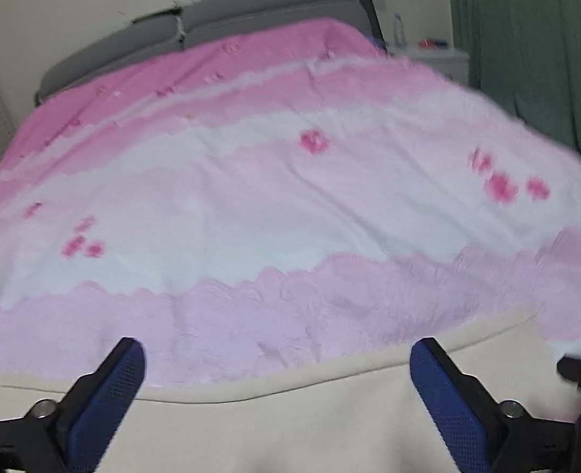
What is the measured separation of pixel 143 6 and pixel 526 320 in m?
2.088

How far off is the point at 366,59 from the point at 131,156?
2.236 ft

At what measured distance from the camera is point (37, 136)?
3.282ft

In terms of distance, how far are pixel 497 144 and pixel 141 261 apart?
50.9 cm

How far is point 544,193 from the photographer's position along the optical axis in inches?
12.93

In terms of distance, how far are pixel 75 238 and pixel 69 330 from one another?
16.7cm

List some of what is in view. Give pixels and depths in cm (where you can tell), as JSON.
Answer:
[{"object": "white nightstand", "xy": [436, 55], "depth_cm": 154.5}, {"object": "green curtain", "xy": [564, 23]}, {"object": "grey headboard", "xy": [254, 5], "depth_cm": 134.1}]

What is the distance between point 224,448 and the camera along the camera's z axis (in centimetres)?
22.6

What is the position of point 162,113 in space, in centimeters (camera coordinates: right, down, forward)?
(-33.5, -32.7, 78.3)

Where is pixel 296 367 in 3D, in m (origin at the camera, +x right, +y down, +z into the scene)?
(0.006, 0.113, 0.269)

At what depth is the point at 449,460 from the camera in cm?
18.9

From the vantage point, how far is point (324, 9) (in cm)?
133.6

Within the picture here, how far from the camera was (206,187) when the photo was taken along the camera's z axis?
0.463 m

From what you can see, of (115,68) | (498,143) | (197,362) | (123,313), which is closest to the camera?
(197,362)

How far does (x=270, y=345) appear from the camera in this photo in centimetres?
28.6

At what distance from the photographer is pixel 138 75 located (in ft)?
3.524

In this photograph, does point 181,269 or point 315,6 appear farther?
point 315,6
